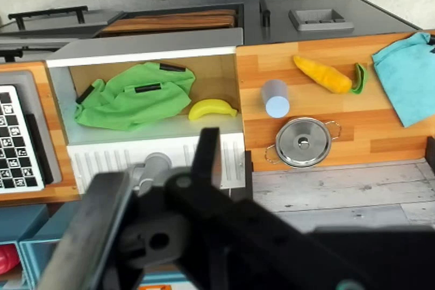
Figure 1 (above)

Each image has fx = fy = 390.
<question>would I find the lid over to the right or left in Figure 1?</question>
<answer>right</answer>
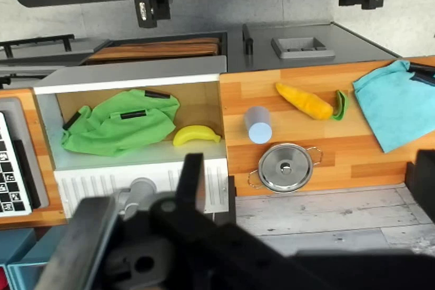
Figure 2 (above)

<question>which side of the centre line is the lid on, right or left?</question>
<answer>right</answer>
